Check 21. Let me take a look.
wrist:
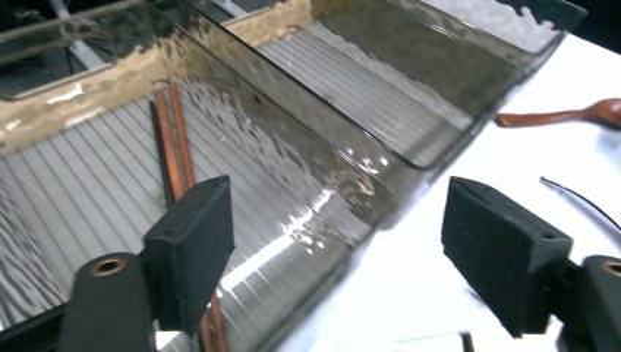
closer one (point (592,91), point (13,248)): Point (13,248)
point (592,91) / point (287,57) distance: 36.1 centimeters
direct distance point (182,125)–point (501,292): 25.7 centimeters
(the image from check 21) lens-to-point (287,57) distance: 35.3 centimeters
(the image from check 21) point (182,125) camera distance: 26.8 centimeters
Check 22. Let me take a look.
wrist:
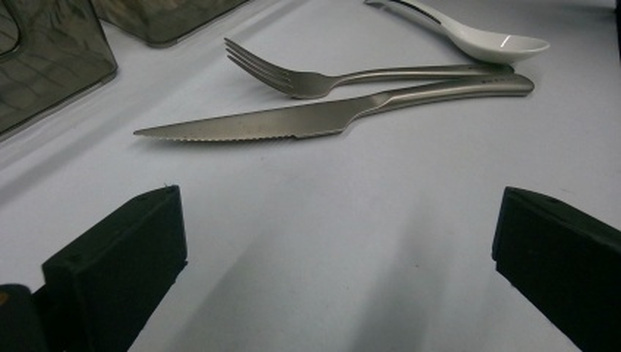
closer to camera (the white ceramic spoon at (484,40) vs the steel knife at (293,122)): The steel knife
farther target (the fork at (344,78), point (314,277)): The fork at (344,78)
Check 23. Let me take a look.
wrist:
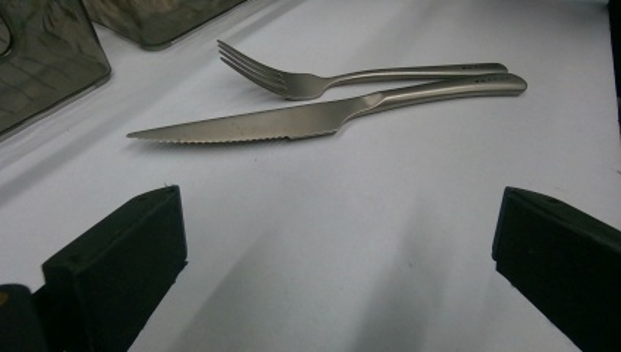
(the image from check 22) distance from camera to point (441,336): 11.2 centimeters
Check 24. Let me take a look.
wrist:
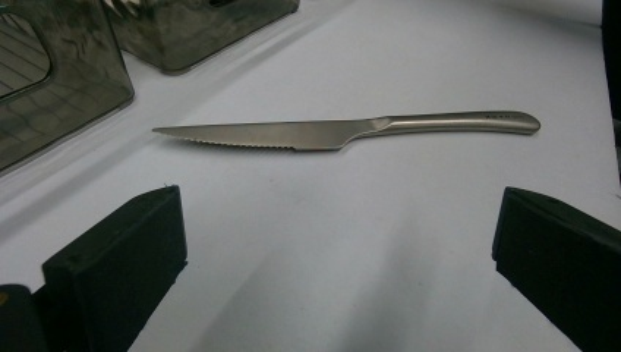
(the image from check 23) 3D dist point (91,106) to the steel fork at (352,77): 14.2 centimeters
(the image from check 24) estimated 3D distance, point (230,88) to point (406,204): 12.9 centimeters
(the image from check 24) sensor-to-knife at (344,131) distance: 18.3 centimeters
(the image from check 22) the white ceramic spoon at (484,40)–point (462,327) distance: 18.8 centimeters
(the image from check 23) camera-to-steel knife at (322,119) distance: 16.7 centimeters
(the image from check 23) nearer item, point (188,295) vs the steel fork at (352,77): Point (188,295)
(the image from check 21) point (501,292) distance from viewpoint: 7.5 centimeters
